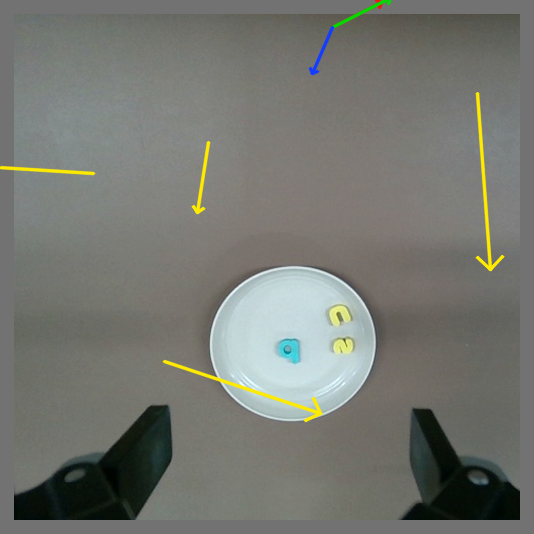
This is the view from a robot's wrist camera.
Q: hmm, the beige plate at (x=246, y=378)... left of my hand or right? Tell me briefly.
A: From what I can see, left.
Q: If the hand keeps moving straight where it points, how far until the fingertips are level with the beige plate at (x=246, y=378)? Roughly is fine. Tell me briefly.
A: Still 0.34 metres.
